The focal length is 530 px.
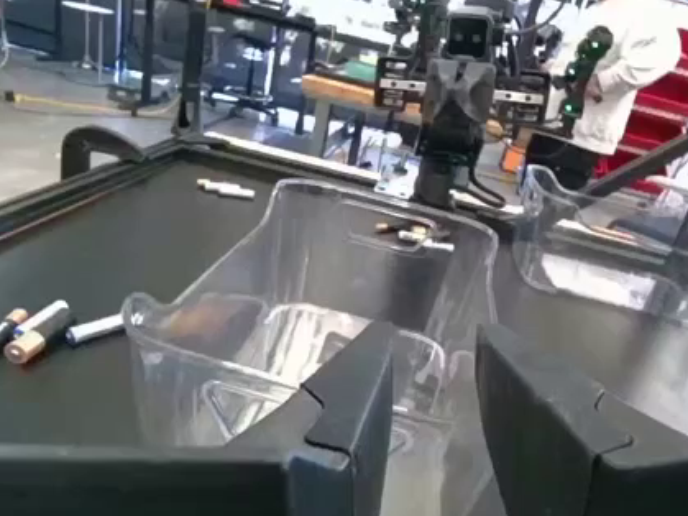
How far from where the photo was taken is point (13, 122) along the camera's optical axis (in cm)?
302.6

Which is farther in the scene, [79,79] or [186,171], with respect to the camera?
[79,79]

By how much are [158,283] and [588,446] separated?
0.378 meters

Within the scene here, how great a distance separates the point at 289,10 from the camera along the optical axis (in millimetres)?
3011

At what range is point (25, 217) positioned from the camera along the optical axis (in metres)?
0.438

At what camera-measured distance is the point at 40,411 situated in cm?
27.1

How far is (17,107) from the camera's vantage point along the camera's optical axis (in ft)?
10.629

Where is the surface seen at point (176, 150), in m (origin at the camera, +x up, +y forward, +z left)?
(0.129, 0.655, 0.200)

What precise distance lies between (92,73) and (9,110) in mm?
1030

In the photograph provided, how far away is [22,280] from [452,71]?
0.390 m

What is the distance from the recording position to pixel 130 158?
1.954ft

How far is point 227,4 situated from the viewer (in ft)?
9.539

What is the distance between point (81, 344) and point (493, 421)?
0.961ft

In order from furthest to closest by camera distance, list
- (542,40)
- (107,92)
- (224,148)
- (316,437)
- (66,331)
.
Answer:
(107,92), (224,148), (542,40), (66,331), (316,437)

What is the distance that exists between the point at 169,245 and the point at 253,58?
3083mm

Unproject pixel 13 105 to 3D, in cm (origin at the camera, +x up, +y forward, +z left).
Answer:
(89.6, 326.7, 193.8)

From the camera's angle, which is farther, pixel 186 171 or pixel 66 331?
pixel 186 171

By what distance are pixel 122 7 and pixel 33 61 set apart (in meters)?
0.862

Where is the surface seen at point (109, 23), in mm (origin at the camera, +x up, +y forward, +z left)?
(1618, 3778, 1613)

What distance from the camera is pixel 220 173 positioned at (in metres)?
0.636

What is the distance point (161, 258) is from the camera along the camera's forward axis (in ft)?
1.375

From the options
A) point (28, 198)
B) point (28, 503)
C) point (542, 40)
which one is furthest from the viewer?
point (542, 40)

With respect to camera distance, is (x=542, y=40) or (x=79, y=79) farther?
(x=79, y=79)
